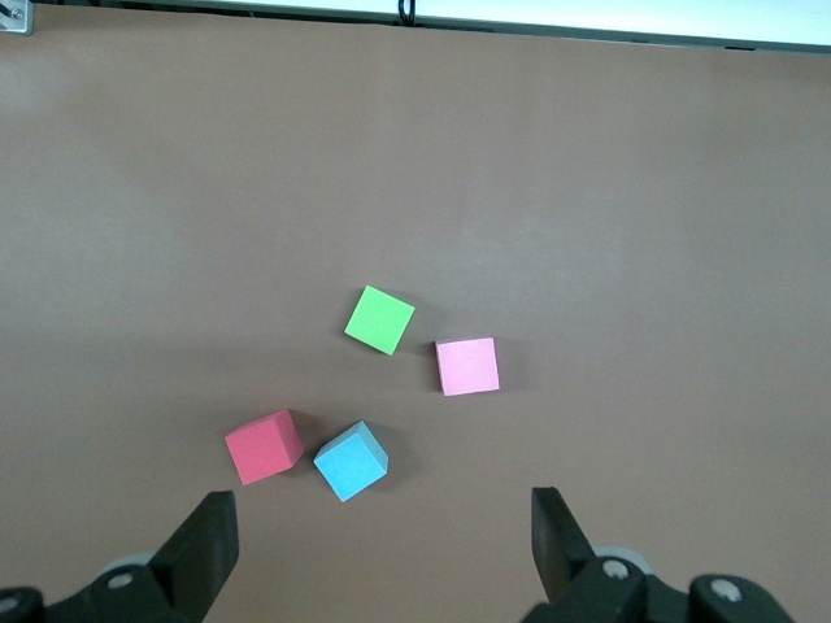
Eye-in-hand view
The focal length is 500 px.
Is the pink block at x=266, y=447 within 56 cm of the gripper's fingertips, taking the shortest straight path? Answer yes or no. yes
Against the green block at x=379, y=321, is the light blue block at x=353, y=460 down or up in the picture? down
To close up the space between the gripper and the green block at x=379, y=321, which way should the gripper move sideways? left
